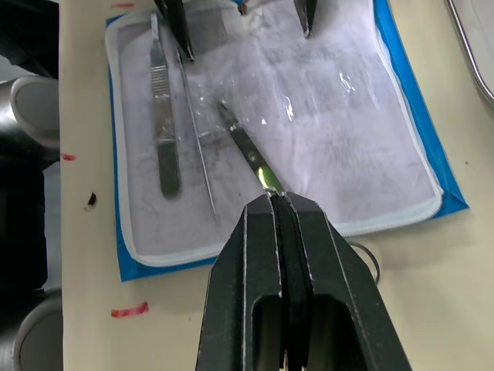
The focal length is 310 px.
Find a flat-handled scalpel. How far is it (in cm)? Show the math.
Location: (164, 131)
Endpoints: (152, 107), (172, 105)
Size in the image = √((172 - 152)² + (107 - 105)²) = 20 px
Physical size ≈ 1.2 cm
Distance = focal length · physical size / size in the image = 310 · 1.2 / 20 = 18.6 cm
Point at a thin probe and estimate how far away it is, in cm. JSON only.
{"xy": [197, 140], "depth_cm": 17.5}
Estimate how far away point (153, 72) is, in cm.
18.6
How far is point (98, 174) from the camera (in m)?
0.179
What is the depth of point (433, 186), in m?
0.162
